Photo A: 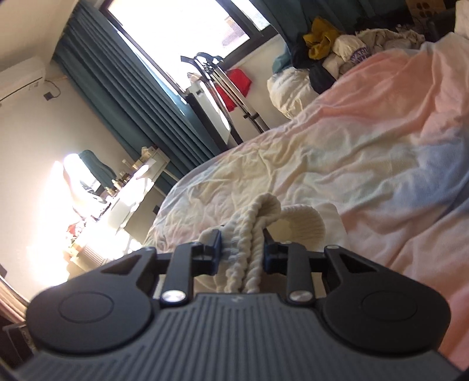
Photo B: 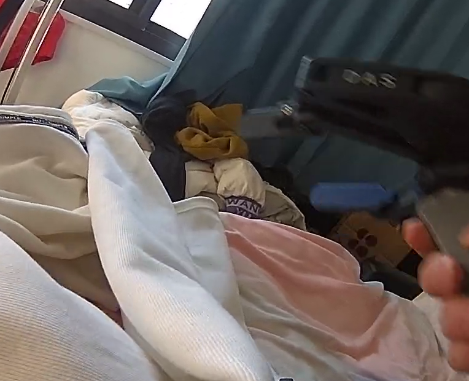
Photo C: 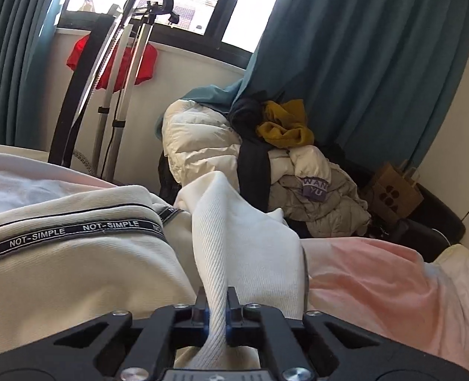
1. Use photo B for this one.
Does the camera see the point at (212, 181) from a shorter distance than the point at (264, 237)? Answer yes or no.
no
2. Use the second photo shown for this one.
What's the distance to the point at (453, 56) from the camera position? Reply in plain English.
The depth is 207 centimeters.
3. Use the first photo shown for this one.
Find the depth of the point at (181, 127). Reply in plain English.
The camera is 185 centimeters from the point at (181, 127).
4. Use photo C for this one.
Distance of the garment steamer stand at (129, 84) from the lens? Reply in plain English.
I'd estimate 97 centimeters.
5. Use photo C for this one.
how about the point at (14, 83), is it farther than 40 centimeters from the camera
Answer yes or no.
yes
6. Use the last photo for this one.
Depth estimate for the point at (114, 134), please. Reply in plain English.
I'd say 103 centimeters.
